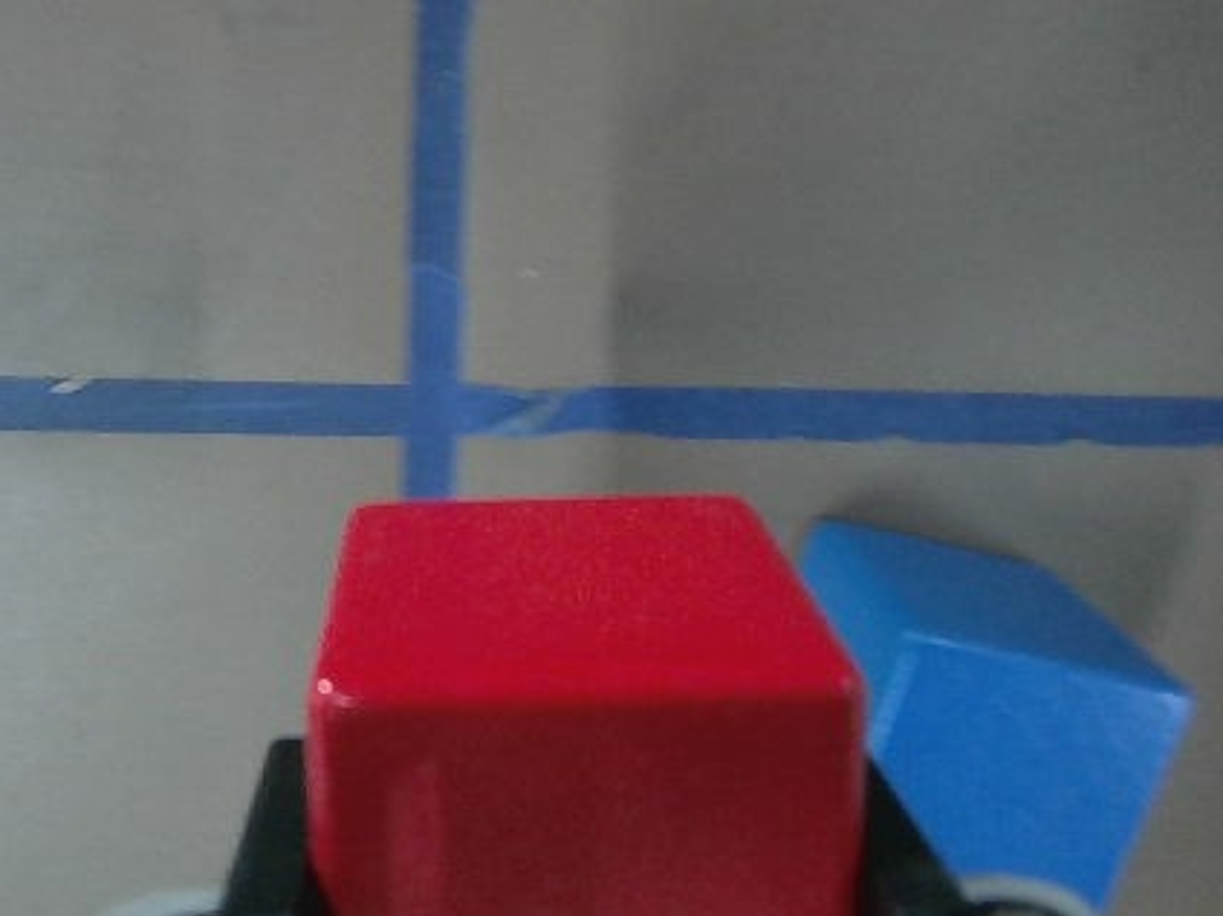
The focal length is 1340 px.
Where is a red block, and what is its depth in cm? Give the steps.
Pixel: (588, 706)
Endpoints: (307, 757), (860, 757)
Size in the image = 860 - 307 = 553 px
Real size: about 4.8 cm
Distance = focal length * real size / size in the image = 1340 * 4.8 / 553 = 11.6 cm
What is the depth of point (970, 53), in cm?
23.4
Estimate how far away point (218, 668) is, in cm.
25.2
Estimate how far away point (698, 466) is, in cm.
24.8
